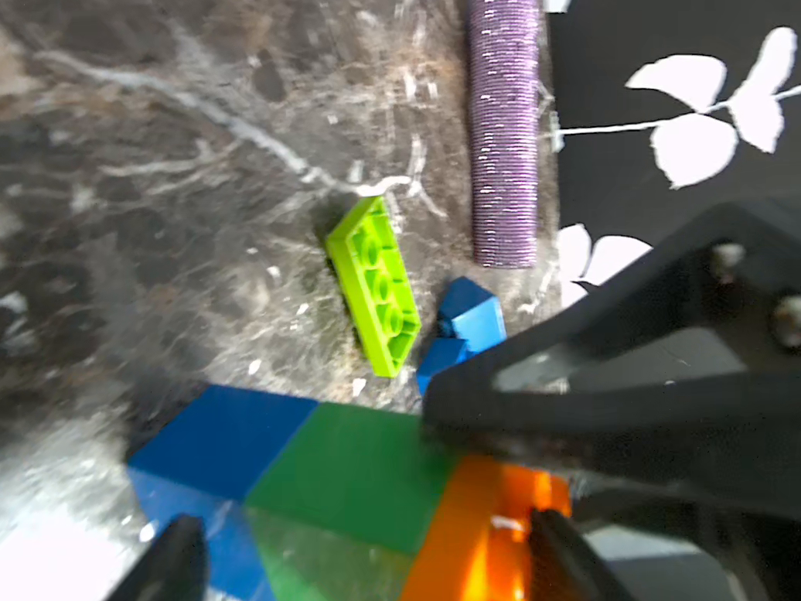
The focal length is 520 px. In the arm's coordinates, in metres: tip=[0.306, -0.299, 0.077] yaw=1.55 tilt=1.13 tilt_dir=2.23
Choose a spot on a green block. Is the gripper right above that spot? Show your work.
Green block: pixel (351, 479)
Spot straight below the gripper: (356, 532)
Offset right in the image ≈ 0.005 m
Offset up in the image ≈ 0.007 m
Image right, in the arm's axes = (cos(yaw), sin(yaw)) = (cos(1.55), sin(1.55)) = (0.021, 1.000)
Image up, in the arm's axes = (-sin(yaw), cos(yaw)) = (-1.000, 0.021)
Move = offset right · image right + offset up · image up = 0.005 · (0.021, 1.000) + 0.007 · (-1.000, 0.021) = (-0.007, 0.005) m
Target = tip + move = (0.306, -0.299) + (-0.007, 0.005) = (0.299, -0.294) m
Distance to move = √((-0.007)² + 0.005²) = 0.009 m
Lined up (within 0.02 m)? 0.009 < 0.02, so yes
